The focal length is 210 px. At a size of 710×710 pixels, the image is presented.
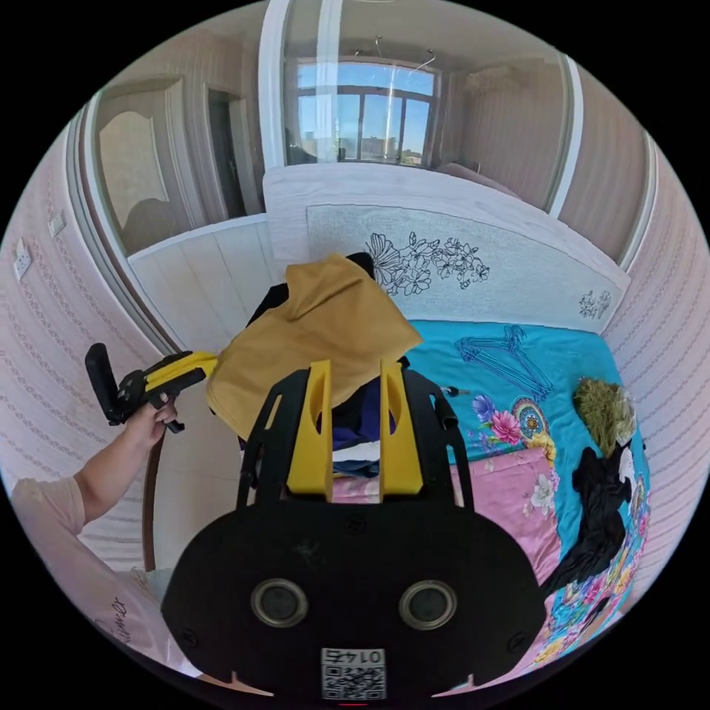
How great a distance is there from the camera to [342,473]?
1.403ft

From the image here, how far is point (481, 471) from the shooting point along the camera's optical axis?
1.407 ft

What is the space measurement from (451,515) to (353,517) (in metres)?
0.027

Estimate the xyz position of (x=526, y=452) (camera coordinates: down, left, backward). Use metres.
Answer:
(0.251, -0.486, -0.439)

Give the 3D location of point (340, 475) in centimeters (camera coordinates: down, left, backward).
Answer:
(25.4, 3.5, -43.3)

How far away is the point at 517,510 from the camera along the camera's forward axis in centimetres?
35.1

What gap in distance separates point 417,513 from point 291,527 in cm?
3.4

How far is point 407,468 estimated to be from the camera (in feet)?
0.210

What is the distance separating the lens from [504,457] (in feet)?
1.447

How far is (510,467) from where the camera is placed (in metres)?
0.422

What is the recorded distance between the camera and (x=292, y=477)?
6.1cm

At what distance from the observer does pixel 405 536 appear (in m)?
0.041

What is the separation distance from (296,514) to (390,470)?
0.108 ft

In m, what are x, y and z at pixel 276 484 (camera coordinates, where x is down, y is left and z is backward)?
(0.039, 0.026, -0.058)

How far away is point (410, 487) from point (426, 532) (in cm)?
1.7

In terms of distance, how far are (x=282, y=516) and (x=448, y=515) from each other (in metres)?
0.045

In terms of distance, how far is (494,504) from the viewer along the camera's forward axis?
0.375m
